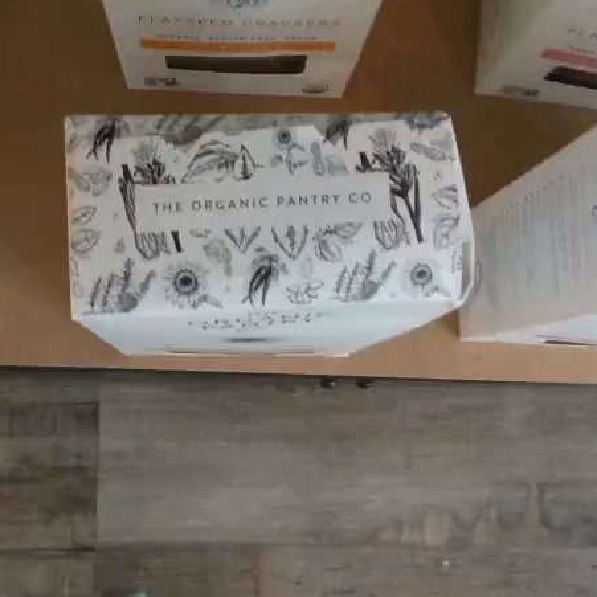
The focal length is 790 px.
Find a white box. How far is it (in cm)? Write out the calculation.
Location: (275, 28)
Endpoints: (111, 29), (368, 29)
Apparent size = 368 − 111 = 257 px
True size ≈ 11.8 cm
Distance from the camera = focal length × true size / apparent size = 790 × 11.8 / 257 = 36.3 cm
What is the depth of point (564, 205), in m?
0.299
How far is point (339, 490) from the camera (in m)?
0.479
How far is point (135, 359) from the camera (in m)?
0.419
